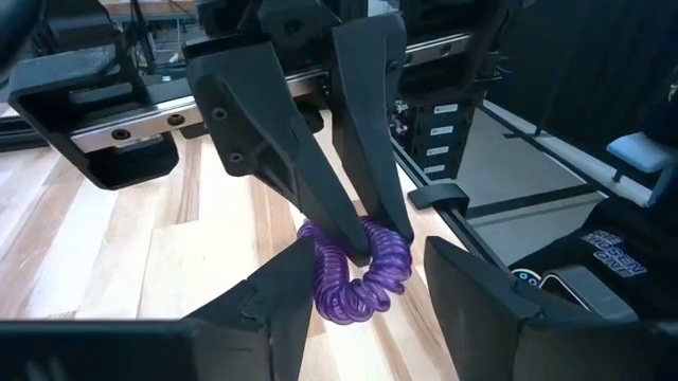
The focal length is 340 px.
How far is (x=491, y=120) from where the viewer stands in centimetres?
240.3

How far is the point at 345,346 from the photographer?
0.23m

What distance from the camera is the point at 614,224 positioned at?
0.34 meters

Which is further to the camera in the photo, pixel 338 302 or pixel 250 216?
pixel 250 216

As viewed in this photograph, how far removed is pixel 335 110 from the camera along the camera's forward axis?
13.3 centimetres

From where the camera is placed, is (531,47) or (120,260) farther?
(531,47)

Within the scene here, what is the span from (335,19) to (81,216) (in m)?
0.35

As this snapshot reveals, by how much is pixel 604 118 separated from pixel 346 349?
7.256ft

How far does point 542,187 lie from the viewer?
1762 millimetres

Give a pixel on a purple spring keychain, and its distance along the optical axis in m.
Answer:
[354, 286], 0.095 m

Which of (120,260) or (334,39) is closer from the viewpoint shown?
(334,39)

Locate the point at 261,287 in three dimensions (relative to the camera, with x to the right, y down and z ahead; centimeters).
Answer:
(-1.7, 1.9, 7.1)

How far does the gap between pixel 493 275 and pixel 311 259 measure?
4.6 cm

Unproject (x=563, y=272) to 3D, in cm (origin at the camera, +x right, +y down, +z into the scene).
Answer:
(13.9, 4.9, 21.4)

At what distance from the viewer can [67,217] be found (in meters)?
0.34

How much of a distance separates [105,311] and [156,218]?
0.352ft

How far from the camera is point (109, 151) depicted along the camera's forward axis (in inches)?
5.69

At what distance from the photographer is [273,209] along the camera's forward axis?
353 mm
